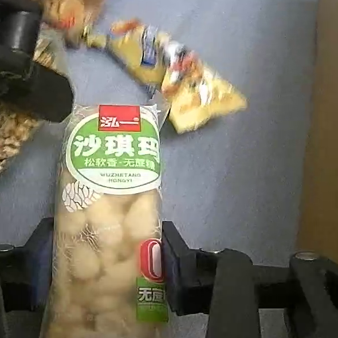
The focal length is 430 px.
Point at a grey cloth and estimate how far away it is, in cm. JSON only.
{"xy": [256, 100], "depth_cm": 25.5}
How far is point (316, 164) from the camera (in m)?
0.193
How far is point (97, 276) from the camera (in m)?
0.117
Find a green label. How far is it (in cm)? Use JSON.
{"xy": [116, 163], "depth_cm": 14.1}
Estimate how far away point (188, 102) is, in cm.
20.4
